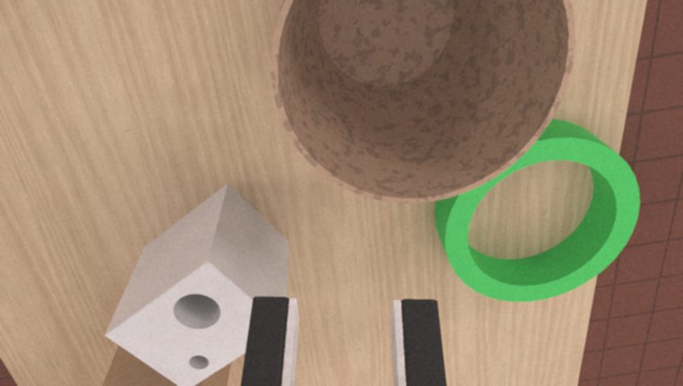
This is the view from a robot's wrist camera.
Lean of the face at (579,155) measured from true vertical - 90°
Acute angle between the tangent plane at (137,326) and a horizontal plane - 0°
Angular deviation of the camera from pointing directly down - 30°
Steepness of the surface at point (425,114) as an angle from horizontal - 76°
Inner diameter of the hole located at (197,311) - 0.8 inches
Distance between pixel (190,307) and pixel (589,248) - 8.2 inches
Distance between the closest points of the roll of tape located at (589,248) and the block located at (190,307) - 3.2 inches
